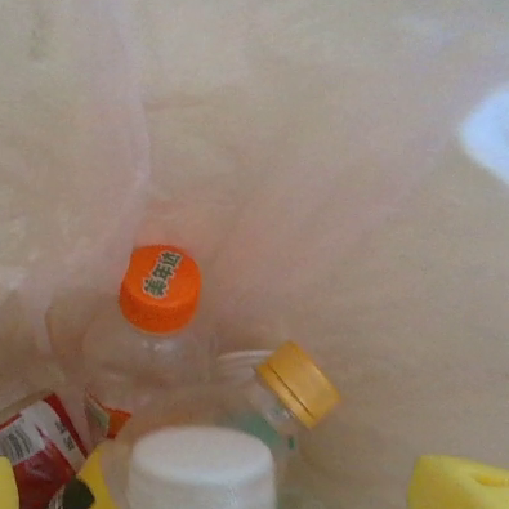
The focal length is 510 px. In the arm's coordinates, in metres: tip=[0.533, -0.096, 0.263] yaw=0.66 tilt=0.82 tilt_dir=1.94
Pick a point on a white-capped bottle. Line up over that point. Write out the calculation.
White-capped bottle: pixel (199, 477)
Going straight down, the gripper lands at: (168, 476)
Offset right in the image: about 0.007 m
Offset up in the image: about -0.001 m
Image right, in the arm's axes = (cos(yaw), sin(yaw)) = (cos(0.66), sin(0.66)) = (0.790, 0.613)
Image up, in the arm's axes = (-sin(yaw), cos(yaw)) = (-0.613, 0.790)
Move = offset right * image right + offset up * image up = 0.007 * (0.790, 0.613) + (-0.001) * (-0.613, 0.790) = (0.006, 0.004) m
New position = tip + move = (0.533, -0.096) + (0.006, 0.004) = (0.539, -0.092) m
Length of the move = sqrt(0.006^2 + 0.004^2) = 0.007 m
Lined up already (within 0.02 m)? 0.007 < 0.02, so yes
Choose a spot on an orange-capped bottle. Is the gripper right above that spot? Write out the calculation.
Orange-capped bottle: pixel (160, 288)
Going straight down, the gripper lands at: (168, 476)
Offset right in the image: about 0.006 m
Offset up in the image: about 0.065 m
Image right, in the arm's axes = (cos(yaw), sin(yaw)) = (cos(0.66), sin(0.66)) = (0.790, 0.613)
Image up, in the arm's axes = (-sin(yaw), cos(yaw)) = (-0.613, 0.790)
Move = offset right * image right + offset up * image up = 0.006 * (0.790, 0.613) + 0.065 * (-0.613, 0.790) = (-0.035, 0.055) m
New position = tip + move = (0.533, -0.096) + (-0.035, 0.055) = (0.498, -0.041) m
Length of the move = sqrt((-0.035)^2 + 0.055^2) = 0.065 m
Lined up (within 0.02 m)? 0.065 >= 0.02, so no
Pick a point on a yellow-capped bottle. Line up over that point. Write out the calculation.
Yellow-capped bottle: pixel (299, 383)
Going straight down, the gripper lands at: (168, 476)
Offset right in the image: about 0.057 m
Offset up in the image: about 0.031 m
Image right, in the arm's axes = (cos(yaw), sin(yaw)) = (cos(0.66), sin(0.66)) = (0.790, 0.613)
Image up, in the arm's axes = (-sin(yaw), cos(yaw)) = (-0.613, 0.790)
Move = offset right * image right + offset up * image up = 0.057 * (0.790, 0.613) + 0.031 * (-0.613, 0.790) = (0.026, 0.059) m
New position = tip + move = (0.533, -0.096) + (0.026, 0.059) = (0.559, -0.037) m
Length of the move = sqrt(0.026^2 + 0.059^2) = 0.064 m
Lined up already (within 0.02 m)? 0.064 >= 0.02, so no
